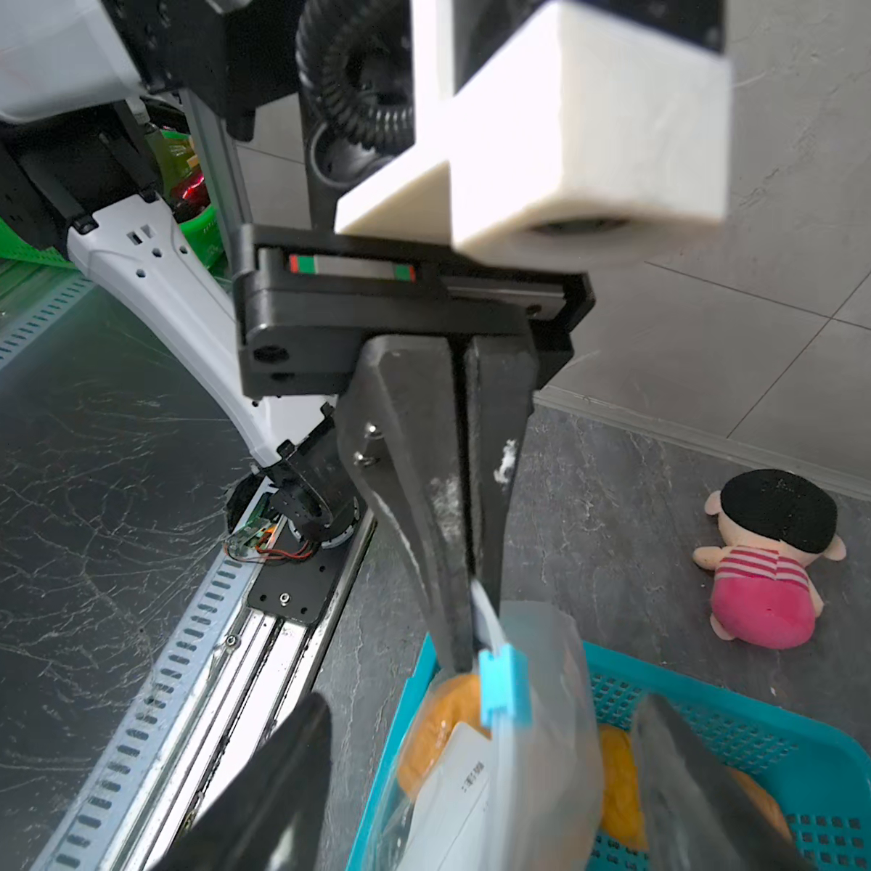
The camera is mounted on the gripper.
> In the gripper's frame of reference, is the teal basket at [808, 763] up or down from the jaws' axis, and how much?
29.3 centimetres down
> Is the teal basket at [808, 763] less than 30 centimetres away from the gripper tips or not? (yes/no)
no
